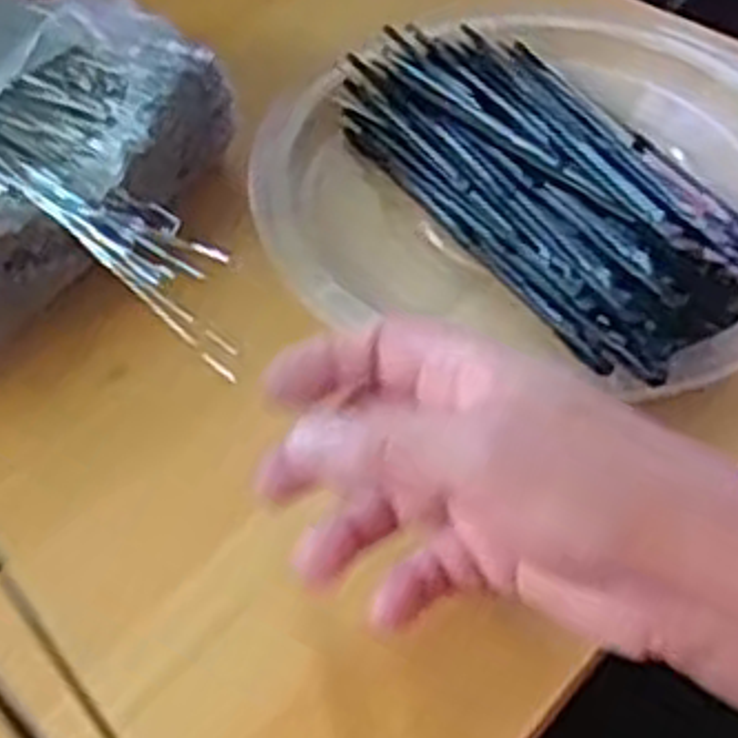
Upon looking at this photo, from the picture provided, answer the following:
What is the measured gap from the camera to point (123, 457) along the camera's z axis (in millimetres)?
487

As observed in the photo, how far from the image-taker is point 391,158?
1.842ft

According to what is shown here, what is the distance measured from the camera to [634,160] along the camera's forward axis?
1.750 ft

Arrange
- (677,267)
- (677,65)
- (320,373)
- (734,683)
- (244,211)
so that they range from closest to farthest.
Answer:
(734,683) < (320,373) < (677,267) < (244,211) < (677,65)

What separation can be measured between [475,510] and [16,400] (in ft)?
0.67

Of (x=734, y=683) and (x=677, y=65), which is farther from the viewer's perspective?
(x=677, y=65)

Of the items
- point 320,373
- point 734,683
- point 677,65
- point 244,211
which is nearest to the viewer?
point 734,683

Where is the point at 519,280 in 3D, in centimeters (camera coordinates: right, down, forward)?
(5.7, -3.4, 50.5)

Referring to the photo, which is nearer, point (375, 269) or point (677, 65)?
point (375, 269)

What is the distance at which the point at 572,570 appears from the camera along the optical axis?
0.35 m

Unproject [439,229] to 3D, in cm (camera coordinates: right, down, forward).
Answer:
(2.9, -5.6, 53.6)

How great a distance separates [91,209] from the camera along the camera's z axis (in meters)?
0.47

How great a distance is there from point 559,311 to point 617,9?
211mm

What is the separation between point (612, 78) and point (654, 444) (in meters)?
0.29

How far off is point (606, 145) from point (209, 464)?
205 millimetres

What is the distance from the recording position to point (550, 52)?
1.985 ft

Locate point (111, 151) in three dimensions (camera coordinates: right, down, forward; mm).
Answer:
(-95, -80, 485)

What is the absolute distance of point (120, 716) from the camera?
1.317 ft

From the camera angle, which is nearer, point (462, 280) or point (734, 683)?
point (734, 683)

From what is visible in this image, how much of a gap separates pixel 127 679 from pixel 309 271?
0.562 ft

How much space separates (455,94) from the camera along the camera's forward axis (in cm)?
56.4

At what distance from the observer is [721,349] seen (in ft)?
1.60

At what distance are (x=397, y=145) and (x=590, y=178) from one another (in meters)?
0.09
